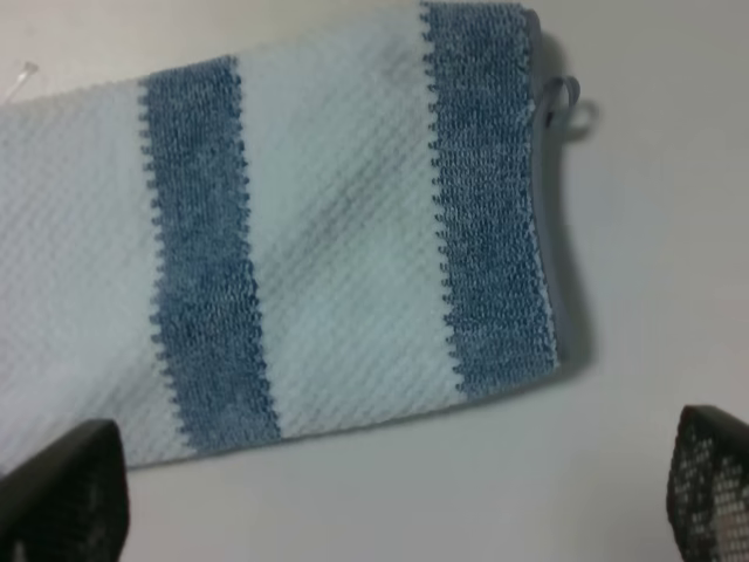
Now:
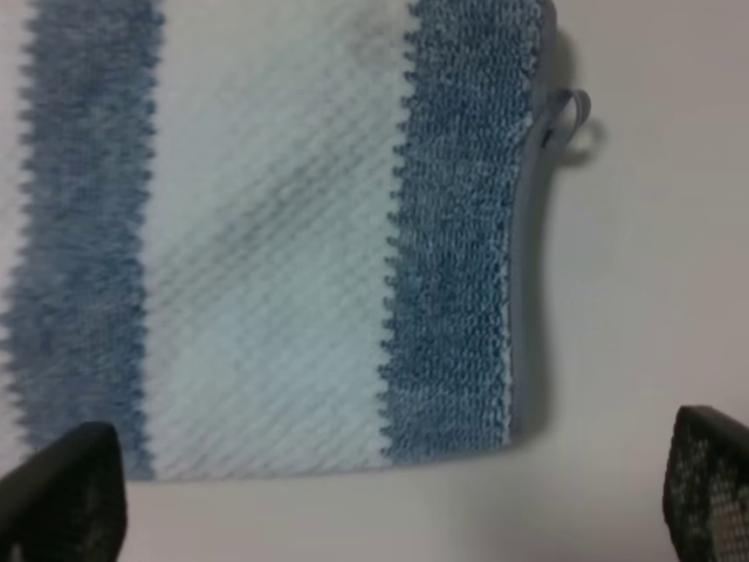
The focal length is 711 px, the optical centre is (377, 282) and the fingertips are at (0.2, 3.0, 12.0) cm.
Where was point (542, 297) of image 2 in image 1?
[570, 251]
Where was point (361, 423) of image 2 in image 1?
[437, 365]
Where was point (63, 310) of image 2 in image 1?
[199, 306]
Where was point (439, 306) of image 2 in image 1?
[484, 263]
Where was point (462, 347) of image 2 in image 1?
[508, 290]
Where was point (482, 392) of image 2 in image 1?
[529, 323]
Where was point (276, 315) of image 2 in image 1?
[357, 289]
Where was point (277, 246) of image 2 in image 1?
[351, 234]
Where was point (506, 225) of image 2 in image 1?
[527, 191]
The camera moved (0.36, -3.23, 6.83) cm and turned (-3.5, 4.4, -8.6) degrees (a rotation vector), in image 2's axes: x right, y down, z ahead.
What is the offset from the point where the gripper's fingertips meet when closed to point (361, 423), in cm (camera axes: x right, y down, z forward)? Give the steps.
In image 1: (437, 365)
Lens distortion: small
Without the rotation = (437, 365) rotated by (3.5, -4.4, 8.6) degrees = (373, 325)
Parallax in y = 325 - 423 = -98 px
Pixels from centre = 325 - 282 = 43 px
Depth = (focal length × move down - pixels from centre × move ahead) / parallax = (711 × (-3.23) - 43 × 6.83) / (-98) = (-2296.53 - 293.69) / (-98) = -2590.22 / (-98) = 26.4 cm
Right of the camera = (x - centre x) × depth / focal length = (361 - 377) × 26.4 / 711 = -0.6 cm
Down from the camera = (y - centre y) × depth / focal length = (423 - 282) × 26.4 / 711 = 5.2 cm
Offset = (right, down, depth) - fingertips = (-0.6, 5.2, 26.4) - (0.2, 3.0, 12.0) = (-0.8, 2.2, 14.4) cm
Between the fingers? no
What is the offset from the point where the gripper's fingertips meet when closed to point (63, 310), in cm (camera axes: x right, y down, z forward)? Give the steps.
In image 1: (199, 306)
Lens distortion: small
Without the rotation = (199, 306) rotated by (3.5, -4.4, 8.6) degrees = (141, 231)
Parallax in y = 231 - 310 = -79 px
Pixels from centre = 231 - 282 = -51 px
Depth = (focal length × move down - pixels from centre × move ahead) / parallax = (711 × (-3.23) - (-51) × 6.83) / (-79) = (-2296.53 - (-348.33)) / (-79) = -1948.2 / (-79) = 24.7 cm
Right of the camera = (x - centre x) × depth / focal length = (63 - 377) × 24.7 / 711 = -10.9 cm
Down from the camera = (y - centre y) × depth / focal length = (310 - 282) × 24.7 / 711 = 1.0 cm
Offset = (right, down, depth) - fingertips = (-10.9, 1.0, 24.7) - (0.2, 3.0, 12.0) = (-11.1, -2.0, 12.7) cm
Between the fingers? no
